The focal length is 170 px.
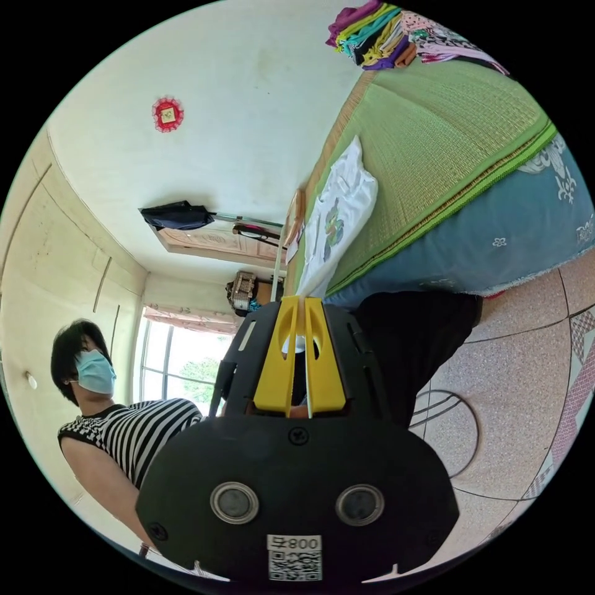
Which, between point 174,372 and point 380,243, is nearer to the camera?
point 380,243

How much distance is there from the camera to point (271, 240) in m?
2.027

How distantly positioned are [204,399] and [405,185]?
4839 mm

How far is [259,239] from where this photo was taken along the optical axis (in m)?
2.014

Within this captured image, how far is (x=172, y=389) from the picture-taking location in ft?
10.898

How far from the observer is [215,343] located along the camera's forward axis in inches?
146.31

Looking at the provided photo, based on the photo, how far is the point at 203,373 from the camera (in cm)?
355.8

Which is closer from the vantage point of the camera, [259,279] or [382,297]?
[382,297]

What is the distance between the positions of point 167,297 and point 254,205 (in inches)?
129.55

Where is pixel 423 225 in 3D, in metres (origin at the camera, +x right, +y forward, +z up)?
(0.221, 0.247, 0.138)

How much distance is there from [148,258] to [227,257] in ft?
6.200

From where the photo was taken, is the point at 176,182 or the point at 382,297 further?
the point at 176,182

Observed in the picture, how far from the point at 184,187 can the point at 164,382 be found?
14.180 feet

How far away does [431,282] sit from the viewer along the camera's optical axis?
37.5 centimetres

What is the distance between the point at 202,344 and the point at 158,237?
8.359ft

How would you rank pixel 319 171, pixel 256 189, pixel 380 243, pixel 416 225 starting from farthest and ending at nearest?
pixel 256 189
pixel 319 171
pixel 380 243
pixel 416 225

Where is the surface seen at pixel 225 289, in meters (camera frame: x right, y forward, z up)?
(-1.736, 3.807, 0.317)

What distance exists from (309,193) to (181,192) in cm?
137.9

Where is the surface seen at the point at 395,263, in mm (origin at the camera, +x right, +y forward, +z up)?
(212, 344, 86)

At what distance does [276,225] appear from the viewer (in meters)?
1.936

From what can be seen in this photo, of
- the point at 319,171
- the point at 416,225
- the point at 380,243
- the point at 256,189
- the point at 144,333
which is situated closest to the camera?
the point at 416,225

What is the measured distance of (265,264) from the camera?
300.1 cm

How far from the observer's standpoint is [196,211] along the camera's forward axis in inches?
61.66
